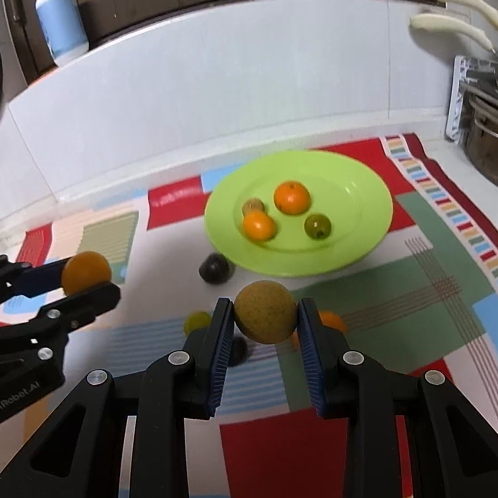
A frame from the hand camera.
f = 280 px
<question>For a two-finger grasp, how wide is the brownish-yellow round fruit at (266,313)? Report lengths in millimeters.</question>
<answer>25 millimeters.</answer>
<question>i need the depth for the brownish-yellow round fruit at (266,313)
Report lengths in millimeters.</question>
<answer>104 millimeters.</answer>
